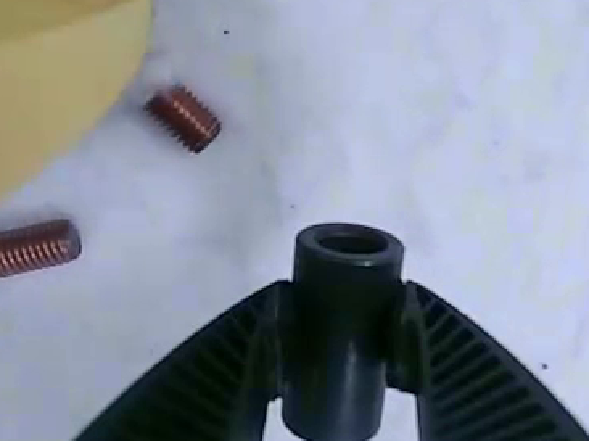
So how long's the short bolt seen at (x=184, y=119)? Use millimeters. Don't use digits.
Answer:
fourteen millimetres
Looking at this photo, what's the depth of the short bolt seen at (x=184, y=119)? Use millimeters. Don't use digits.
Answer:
one hundred forty-eight millimetres
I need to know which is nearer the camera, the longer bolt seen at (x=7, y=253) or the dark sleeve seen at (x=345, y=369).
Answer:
the dark sleeve
